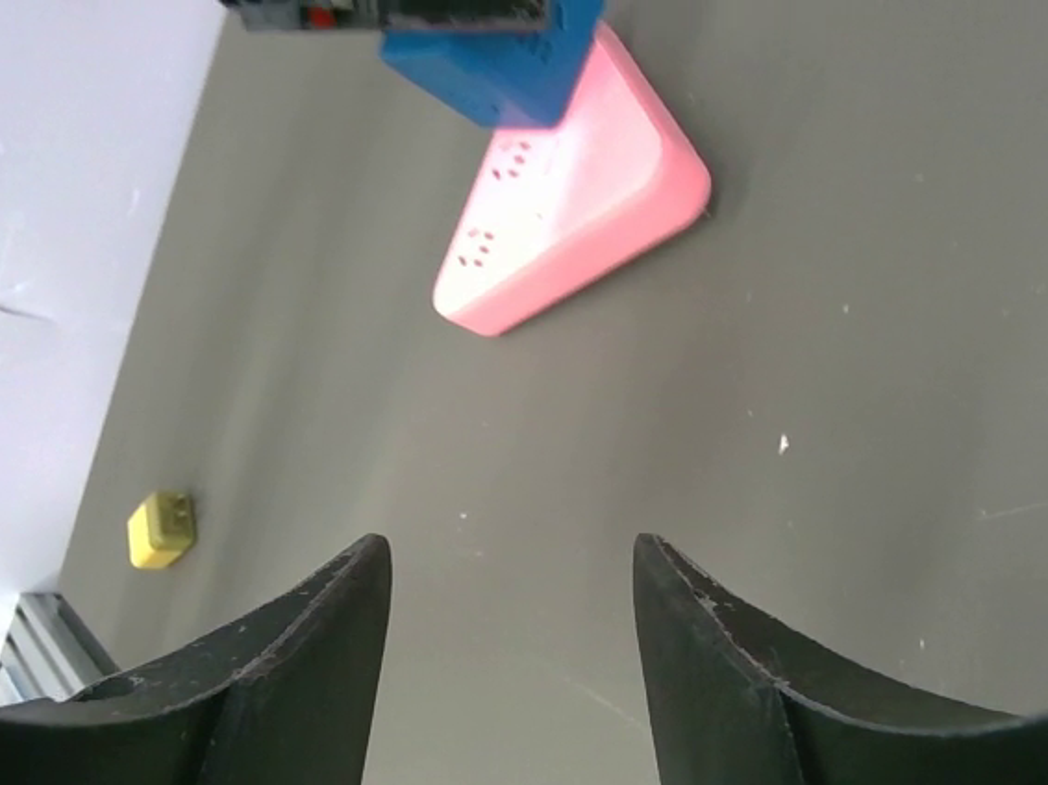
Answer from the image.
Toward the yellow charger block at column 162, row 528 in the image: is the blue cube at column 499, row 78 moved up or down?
down
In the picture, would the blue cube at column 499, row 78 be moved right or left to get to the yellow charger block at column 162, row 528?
left
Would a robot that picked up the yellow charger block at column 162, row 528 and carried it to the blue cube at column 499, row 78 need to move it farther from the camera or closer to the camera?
closer
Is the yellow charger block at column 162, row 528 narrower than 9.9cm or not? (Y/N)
Y
